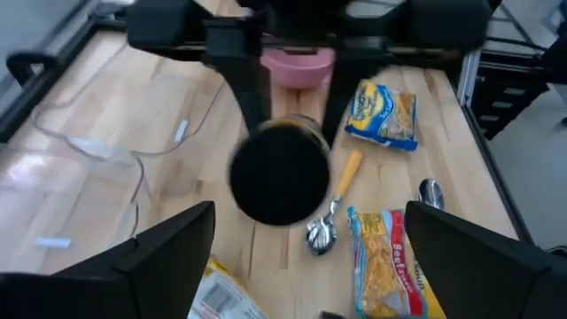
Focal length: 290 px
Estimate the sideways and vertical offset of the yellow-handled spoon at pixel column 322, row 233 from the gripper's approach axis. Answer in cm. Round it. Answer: It's 3 centimeters to the right and 15 centimeters down.
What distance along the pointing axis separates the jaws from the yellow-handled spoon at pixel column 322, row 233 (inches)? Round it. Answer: I'd say 8 inches.
